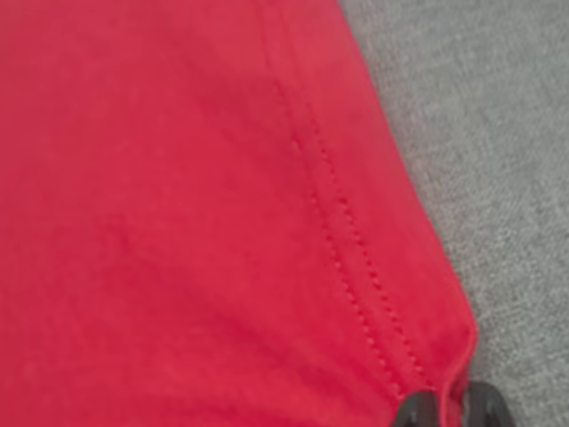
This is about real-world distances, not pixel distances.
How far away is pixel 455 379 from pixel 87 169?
8.7cm

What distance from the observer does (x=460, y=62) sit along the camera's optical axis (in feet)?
0.406

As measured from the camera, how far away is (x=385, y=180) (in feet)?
0.377

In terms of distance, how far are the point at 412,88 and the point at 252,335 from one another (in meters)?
0.055

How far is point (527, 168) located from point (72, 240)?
86 millimetres

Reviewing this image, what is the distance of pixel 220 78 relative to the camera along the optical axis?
141 millimetres

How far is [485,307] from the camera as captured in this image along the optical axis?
9.6cm

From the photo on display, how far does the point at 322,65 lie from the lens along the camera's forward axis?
133mm

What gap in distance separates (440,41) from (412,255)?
0.153ft

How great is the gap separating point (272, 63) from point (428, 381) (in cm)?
7.4

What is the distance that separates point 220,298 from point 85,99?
6.0cm

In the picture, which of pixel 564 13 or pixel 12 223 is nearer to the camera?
pixel 564 13

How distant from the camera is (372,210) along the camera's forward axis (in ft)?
0.369

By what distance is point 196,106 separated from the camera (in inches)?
5.51

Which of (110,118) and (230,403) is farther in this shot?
(110,118)

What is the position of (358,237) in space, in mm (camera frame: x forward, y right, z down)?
(111, 12, 4)

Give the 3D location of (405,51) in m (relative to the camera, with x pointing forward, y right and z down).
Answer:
(0.130, 0.024, -0.031)

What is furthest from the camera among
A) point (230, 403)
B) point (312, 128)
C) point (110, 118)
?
point (110, 118)

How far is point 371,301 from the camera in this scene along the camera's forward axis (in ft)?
0.341

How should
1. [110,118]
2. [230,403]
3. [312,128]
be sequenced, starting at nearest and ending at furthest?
1. [230,403]
2. [312,128]
3. [110,118]

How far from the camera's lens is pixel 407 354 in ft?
0.318

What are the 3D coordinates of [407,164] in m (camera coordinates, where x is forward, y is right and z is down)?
(0.116, 0.022, -0.009)
